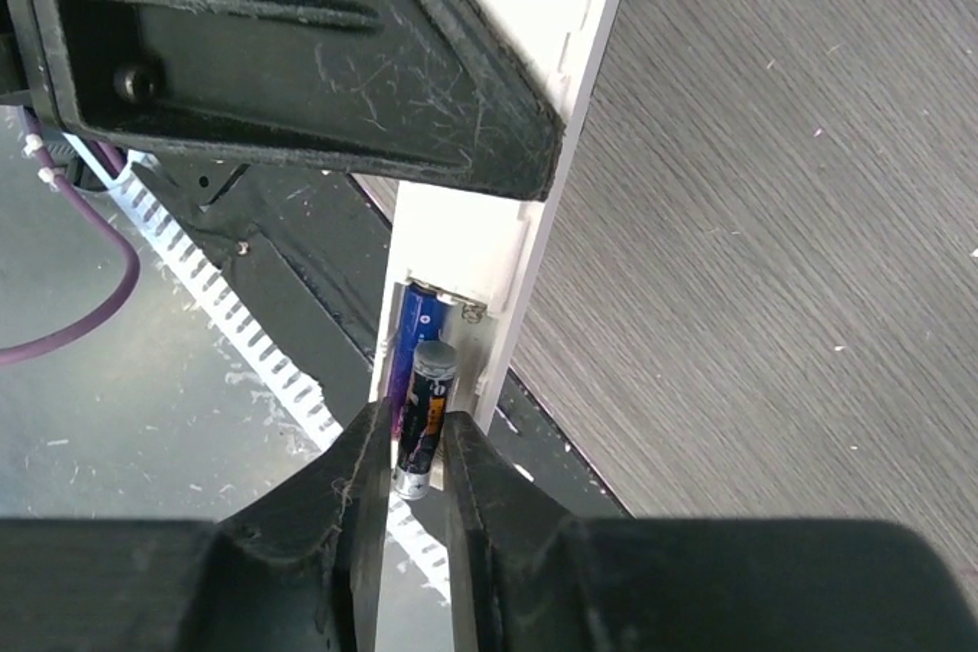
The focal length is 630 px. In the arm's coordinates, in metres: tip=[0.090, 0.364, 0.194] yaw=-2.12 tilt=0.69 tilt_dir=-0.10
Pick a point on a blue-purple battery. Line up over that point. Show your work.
Blue-purple battery: at (421, 316)
Going straight down, the gripper lands at: (414, 418)
Error right in the picture ≈ 0.005 m
Error up in the picture ≈ 0.026 m
Picture right, in the arm's axes = (cos(yaw), sin(yaw)) = (cos(-2.12), sin(-2.12)) = (-0.522, -0.853)
Picture up, in the arm's axes = (-sin(yaw), cos(yaw)) = (0.853, -0.522)
Move = error right * picture right + error up * picture up = 0.005 * (-0.522, -0.853) + 0.026 * (0.853, -0.522) = (0.020, -0.018) m
New position = tip + move = (0.090, 0.364) + (0.020, -0.018) = (0.110, 0.346) m
Length of the move = sqrt(0.020^2 + (-0.018)^2) = 0.027 m
Already lined up (within 0.02 m)? 0.027 >= 0.02, so no
